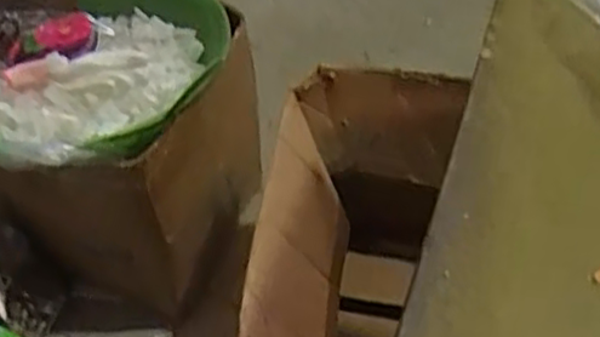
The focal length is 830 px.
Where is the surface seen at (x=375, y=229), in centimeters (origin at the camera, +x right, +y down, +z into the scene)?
(10.4, 8.5, 118.3)

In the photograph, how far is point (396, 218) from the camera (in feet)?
3.739

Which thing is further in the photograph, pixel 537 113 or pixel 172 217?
pixel 172 217

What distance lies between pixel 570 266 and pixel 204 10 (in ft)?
2.591

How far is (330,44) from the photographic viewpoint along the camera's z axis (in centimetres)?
152.0

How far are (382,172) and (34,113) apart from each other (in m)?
0.433

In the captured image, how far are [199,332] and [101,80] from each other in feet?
1.273

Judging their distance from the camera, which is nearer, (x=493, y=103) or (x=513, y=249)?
(x=513, y=249)

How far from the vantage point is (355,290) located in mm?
1129

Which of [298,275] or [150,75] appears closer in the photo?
[298,275]

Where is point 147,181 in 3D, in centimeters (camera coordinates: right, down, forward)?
(-16.8, 1.4, 91.0)

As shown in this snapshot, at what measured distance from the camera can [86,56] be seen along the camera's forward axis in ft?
3.322

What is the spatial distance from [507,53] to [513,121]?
0.050m

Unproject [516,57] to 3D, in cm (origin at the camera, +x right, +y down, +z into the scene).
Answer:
(10.6, -5.5, 42.0)

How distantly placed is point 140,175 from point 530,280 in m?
0.628

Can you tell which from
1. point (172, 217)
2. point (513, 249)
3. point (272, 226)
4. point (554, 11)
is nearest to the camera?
point (513, 249)

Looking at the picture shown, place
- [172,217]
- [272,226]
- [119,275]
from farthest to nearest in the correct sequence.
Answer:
[119,275] → [172,217] → [272,226]

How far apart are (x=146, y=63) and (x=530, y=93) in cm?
68.3

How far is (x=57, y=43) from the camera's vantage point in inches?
40.28

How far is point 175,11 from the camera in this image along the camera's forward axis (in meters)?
1.098

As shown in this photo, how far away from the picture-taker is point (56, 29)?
40.68 inches

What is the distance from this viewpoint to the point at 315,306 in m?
0.840

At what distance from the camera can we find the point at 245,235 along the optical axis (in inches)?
49.50
